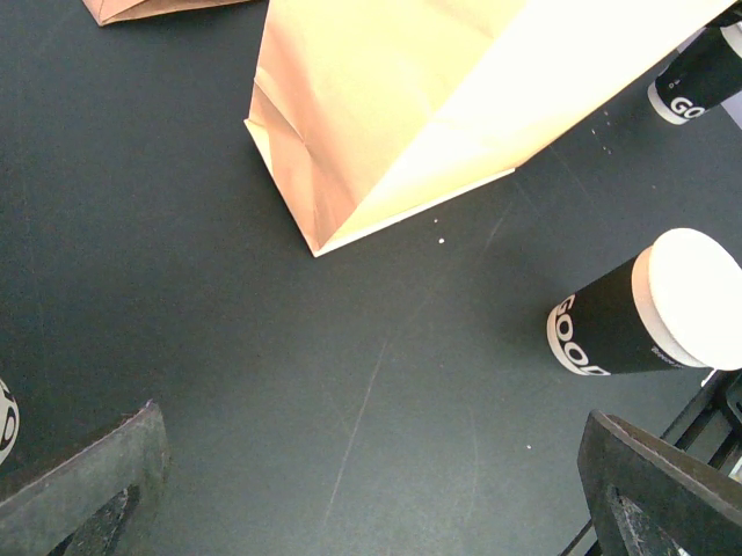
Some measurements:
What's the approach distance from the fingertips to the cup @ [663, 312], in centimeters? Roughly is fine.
15 centimeters or so.

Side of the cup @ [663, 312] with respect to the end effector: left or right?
Right, I think.

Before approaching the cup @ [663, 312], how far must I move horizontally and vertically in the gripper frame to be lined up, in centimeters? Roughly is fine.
The gripper should go 16 centimeters right and 5 centimeters down.

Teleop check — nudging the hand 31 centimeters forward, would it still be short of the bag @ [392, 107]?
No.

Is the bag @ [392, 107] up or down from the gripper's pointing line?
It's up in the gripper's frame.

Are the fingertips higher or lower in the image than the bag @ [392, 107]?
The fingertips are lower in the image.

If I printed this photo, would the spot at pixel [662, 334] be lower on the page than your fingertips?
No.

